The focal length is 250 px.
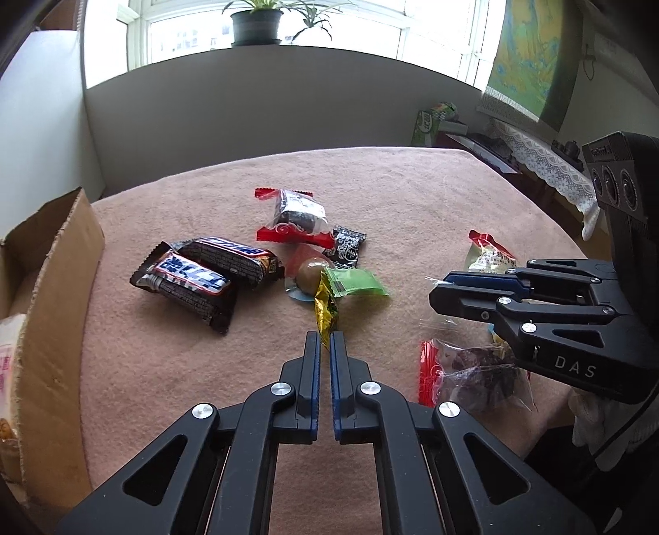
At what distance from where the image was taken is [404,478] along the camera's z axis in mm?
41

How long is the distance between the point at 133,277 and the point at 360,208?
0.209m

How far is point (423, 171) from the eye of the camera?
0.327 m

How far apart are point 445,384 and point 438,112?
37.45 inches

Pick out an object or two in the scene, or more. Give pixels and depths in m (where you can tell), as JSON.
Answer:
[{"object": "brown ball candy", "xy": [311, 273], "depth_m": 0.160}, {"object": "green packet", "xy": [356, 282], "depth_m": 0.157}, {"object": "black packet", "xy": [348, 246], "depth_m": 0.192}, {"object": "yellow-wrapped candy", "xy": [325, 307], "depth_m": 0.140}, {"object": "red-ended clear pack", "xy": [295, 214]}, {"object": "cardboard box", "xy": [54, 288]}]

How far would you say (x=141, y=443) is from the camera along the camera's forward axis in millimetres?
85

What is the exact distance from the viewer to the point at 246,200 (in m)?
0.236

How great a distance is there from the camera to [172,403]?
0.105 m

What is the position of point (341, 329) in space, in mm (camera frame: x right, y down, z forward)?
(10, 34, 150)

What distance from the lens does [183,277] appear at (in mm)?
142

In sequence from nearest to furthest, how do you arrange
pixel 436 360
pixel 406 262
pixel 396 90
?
pixel 436 360, pixel 406 262, pixel 396 90

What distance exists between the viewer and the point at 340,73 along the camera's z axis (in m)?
0.592

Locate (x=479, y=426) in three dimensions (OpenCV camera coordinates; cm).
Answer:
(4.6, 4.6, 5.5)

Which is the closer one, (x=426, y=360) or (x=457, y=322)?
(x=426, y=360)

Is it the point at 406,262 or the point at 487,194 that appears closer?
the point at 406,262

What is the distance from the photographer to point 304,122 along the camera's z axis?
2.218ft

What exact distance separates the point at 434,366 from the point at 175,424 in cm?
12.9

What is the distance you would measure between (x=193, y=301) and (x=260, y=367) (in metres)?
0.057
